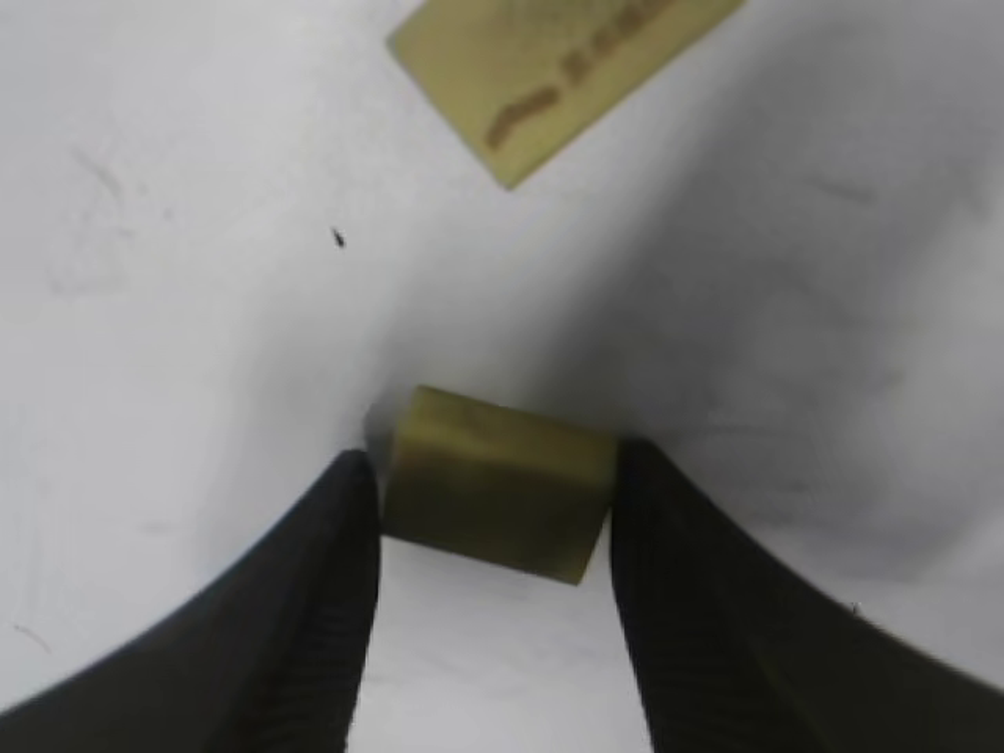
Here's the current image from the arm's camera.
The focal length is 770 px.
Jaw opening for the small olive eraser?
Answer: around 3.2 cm
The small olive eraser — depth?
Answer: around 11.3 cm
